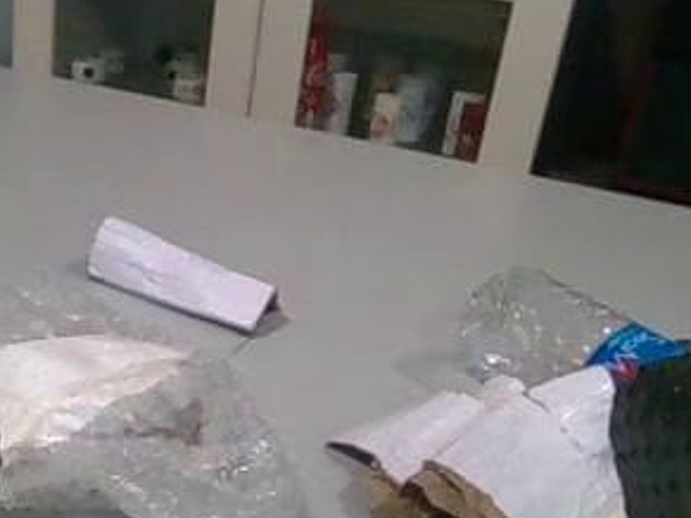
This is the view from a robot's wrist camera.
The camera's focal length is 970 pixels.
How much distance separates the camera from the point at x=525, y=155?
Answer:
The distance from the camera to the point at x=525, y=155 comes out to 1.194 m.
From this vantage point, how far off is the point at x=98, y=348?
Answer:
From the viewpoint of this photo, the point at x=98, y=348 is 0.303 m away.
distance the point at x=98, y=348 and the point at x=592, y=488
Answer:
The Euclidean distance from the point at x=98, y=348 to the point at x=592, y=488 measures 0.174 m.
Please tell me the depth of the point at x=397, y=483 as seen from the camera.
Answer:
The distance from the camera to the point at x=397, y=483 comes out to 0.329 m.
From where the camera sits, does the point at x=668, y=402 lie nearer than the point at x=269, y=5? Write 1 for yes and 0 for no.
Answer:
1
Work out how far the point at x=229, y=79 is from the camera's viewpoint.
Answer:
The point at x=229, y=79 has a depth from the camera of 1.254 m.
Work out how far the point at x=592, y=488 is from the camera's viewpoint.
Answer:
The distance from the camera to the point at x=592, y=488 comes out to 0.337 m.
